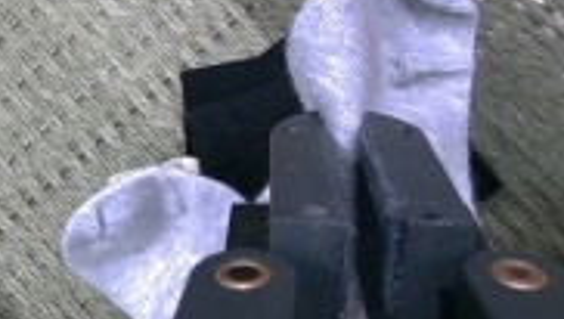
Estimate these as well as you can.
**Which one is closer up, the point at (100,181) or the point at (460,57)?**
the point at (460,57)

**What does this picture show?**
A black gripper is closing on a pale grey sock, with more pale and black fabric items lying on a greenish-beige textured surface.

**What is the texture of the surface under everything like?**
It has a coarse, woven-looking texture.

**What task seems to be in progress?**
Picking up a sock

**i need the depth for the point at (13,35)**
31.9 cm

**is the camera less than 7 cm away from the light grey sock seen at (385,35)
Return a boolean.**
false

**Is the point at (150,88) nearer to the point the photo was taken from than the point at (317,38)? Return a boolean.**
false

